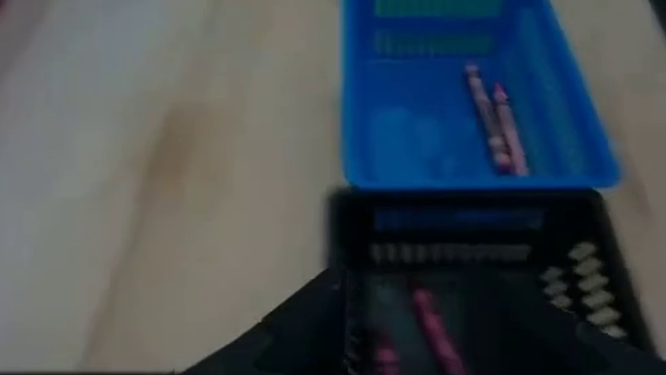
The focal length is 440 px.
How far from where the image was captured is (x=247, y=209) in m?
0.24

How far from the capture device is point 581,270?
0.551ft

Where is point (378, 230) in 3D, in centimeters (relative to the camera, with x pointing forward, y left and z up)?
(18.7, -2.0, -1.9)

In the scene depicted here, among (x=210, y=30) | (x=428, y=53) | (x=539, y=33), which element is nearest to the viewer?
(x=539, y=33)

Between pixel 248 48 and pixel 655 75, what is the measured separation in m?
0.28

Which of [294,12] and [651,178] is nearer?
[651,178]

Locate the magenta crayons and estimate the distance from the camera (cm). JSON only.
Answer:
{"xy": [444, 358], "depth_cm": 18.1}

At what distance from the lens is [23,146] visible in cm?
26.5

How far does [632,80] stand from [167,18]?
12.79 inches

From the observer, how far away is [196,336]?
7.86 inches

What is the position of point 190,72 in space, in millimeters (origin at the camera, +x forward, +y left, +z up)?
(296, 91, 74)

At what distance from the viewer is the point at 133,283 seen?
0.706 ft

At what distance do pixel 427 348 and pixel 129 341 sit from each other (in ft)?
0.44

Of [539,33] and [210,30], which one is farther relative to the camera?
[210,30]

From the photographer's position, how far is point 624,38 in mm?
305

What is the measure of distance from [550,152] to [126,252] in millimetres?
218

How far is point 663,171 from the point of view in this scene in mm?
238

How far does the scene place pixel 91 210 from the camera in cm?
23.9
